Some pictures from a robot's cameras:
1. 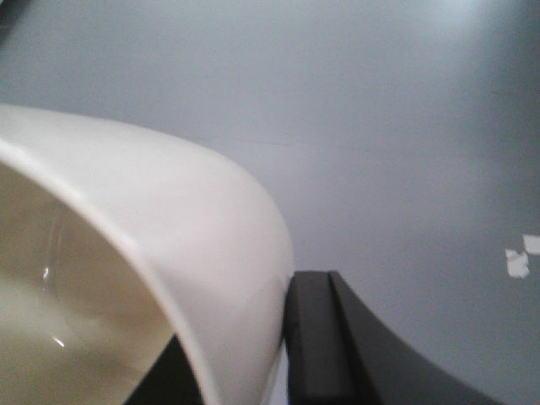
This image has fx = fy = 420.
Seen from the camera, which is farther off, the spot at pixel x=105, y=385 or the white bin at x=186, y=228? From the camera's viewpoint, the farther of the spot at pixel x=105, y=385 and the white bin at x=186, y=228 is the spot at pixel x=105, y=385.
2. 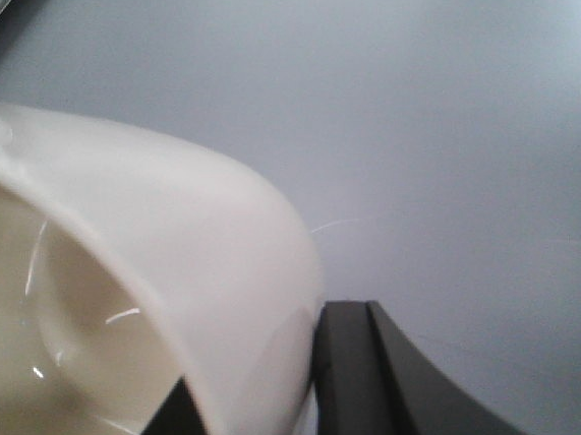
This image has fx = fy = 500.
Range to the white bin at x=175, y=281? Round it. Seen from the camera, the white bin at x=175, y=281 lies at a depth of 0.08 m.
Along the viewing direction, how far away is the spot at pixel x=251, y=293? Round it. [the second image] The photo places the spot at pixel x=251, y=293 at a depth of 0.09 m.
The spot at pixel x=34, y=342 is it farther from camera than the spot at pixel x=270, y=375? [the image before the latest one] Yes
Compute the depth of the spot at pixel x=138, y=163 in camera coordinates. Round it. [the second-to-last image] The estimated depth of the spot at pixel x=138, y=163 from the camera is 0.10 m.
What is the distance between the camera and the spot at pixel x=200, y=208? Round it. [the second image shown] The spot at pixel x=200, y=208 sits 0.10 m from the camera.
